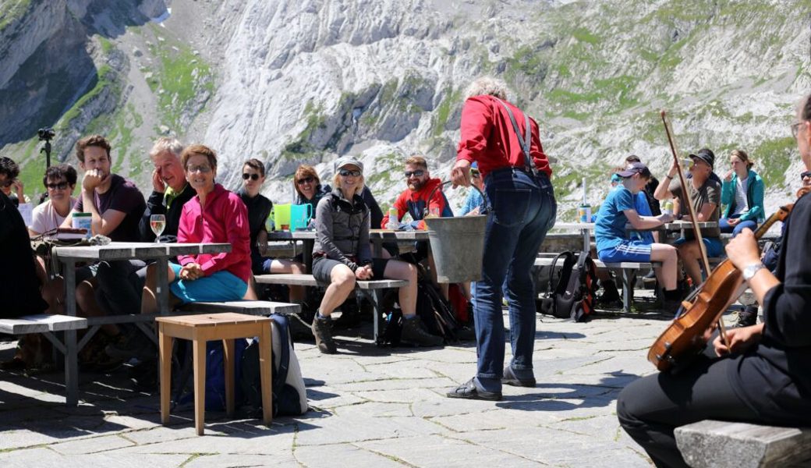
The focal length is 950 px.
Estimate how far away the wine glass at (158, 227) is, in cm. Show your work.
Edge pixels: (157, 214), (157, 241)
Physical span ≈ 17.2 cm
Span in the image = 241 - 214 = 27 px
Distance from the camera = focal length * physical span / span in the image = 950 * 17.2 / 27 = 605.2 cm
